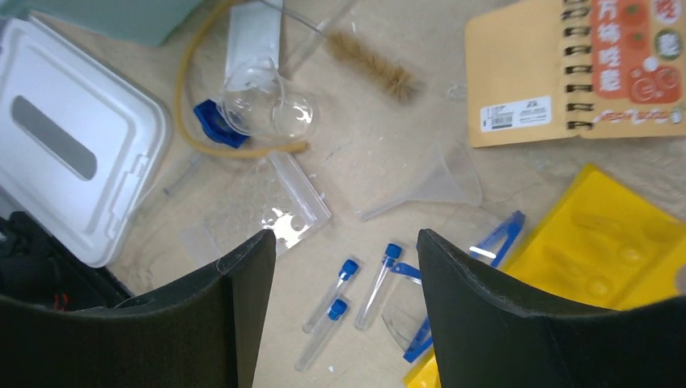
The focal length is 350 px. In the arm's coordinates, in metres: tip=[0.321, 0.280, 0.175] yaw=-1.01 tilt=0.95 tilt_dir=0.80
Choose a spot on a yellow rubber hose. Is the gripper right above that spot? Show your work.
Yellow rubber hose: at (243, 153)
Going straight down, the gripper lands at: (406, 219)
Offset right in the picture ≈ -0.146 m
Offset up in the picture ≈ 0.060 m
Picture right, in the arm's axes = (cos(yaw), sin(yaw)) = (cos(-1.01), sin(-1.01)) = (0.532, -0.847)
Picture up, in the arm's axes = (-sin(yaw), cos(yaw)) = (0.847, 0.532)
Move = offset right × picture right + offset up × picture up = -0.146 × (0.532, -0.847) + 0.060 × (0.847, 0.532) = (-0.027, 0.156) m
New position = tip + move = (0.321, 0.280) + (-0.027, 0.156) = (0.294, 0.436) m
Length of the move = √((-0.027)² + 0.156²) = 0.158 m
Lined up (within 0.02 m)? 0.158 ≥ 0.02, so no
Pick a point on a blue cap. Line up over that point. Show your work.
Blue cap: at (339, 306)
Going straight down, the gripper lands at: (406, 219)
Offset right in the picture ≈ -0.059 m
Offset up in the picture ≈ -0.080 m
Picture right, in the arm's axes = (cos(yaw), sin(yaw)) = (cos(-1.01), sin(-1.01)) = (0.532, -0.847)
Picture up, in the arm's axes = (-sin(yaw), cos(yaw)) = (0.847, 0.532)
Move = offset right × picture right + offset up × picture up = -0.059 × (0.532, -0.847) + (-0.080) × (0.847, 0.532) = (-0.099, 0.007) m
New position = tip + move = (0.321, 0.280) + (-0.099, 0.007) = (0.222, 0.287) m
Length of the move = √((-0.099)² + 0.007²) = 0.099 m
Already lined up (within 0.02 m)? 0.099 ≥ 0.02, so no
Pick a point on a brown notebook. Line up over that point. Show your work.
Brown notebook: at (578, 62)
Going straight down, the gripper lands at: (406, 219)
Offset right in the picture ≈ 0.123 m
Offset up in the picture ≈ 0.109 m
Picture right, in the arm's axes = (cos(yaw), sin(yaw)) = (cos(-1.01), sin(-1.01)) = (0.532, -0.847)
Picture up, in the arm's axes = (-sin(yaw), cos(yaw)) = (0.847, 0.532)
Move = offset right × picture right + offset up × picture up = 0.123 × (0.532, -0.847) + 0.109 × (0.847, 0.532) = (0.158, -0.046) m
New position = tip + move = (0.321, 0.280) + (0.158, -0.046) = (0.479, 0.234) m
Length of the move = √(0.158² + (-0.046)²) = 0.165 m
Already lined up (within 0.02 m)? 0.165 ≥ 0.02, so no
